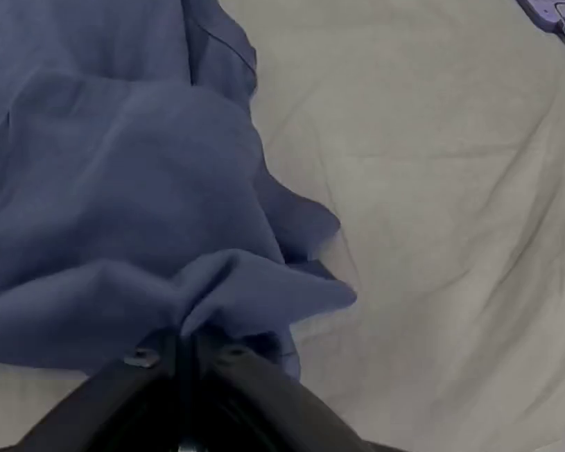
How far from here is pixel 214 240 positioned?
0.445 ft

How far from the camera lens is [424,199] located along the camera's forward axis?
16.6cm

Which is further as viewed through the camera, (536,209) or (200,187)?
(536,209)

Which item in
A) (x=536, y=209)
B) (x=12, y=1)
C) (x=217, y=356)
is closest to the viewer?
(x=217, y=356)

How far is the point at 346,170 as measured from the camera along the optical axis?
0.17 meters

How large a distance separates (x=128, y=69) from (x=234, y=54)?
0.06 m

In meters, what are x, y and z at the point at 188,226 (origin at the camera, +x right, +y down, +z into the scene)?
(-0.033, 0.000, 0.135)

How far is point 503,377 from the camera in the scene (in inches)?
5.49

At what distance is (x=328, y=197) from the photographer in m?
0.16

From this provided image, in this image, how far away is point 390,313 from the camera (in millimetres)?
147

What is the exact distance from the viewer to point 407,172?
172mm

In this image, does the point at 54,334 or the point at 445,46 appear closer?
the point at 54,334

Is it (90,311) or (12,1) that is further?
(12,1)

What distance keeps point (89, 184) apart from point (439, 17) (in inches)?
9.39

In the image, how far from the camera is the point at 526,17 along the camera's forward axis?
0.25 m

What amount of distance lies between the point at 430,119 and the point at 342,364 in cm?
12.3

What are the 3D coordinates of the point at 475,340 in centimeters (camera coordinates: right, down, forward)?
(7.7, 4.7, 14.4)

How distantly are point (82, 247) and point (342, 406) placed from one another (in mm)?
109

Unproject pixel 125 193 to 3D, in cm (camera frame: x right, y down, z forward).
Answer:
(-5.6, -1.1, 13.3)

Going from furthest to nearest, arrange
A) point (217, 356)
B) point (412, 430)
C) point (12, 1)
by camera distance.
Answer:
point (12, 1) > point (412, 430) > point (217, 356)

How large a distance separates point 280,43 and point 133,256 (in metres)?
0.14

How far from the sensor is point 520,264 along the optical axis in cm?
15.6

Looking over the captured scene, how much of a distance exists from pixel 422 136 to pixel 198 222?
0.12 metres
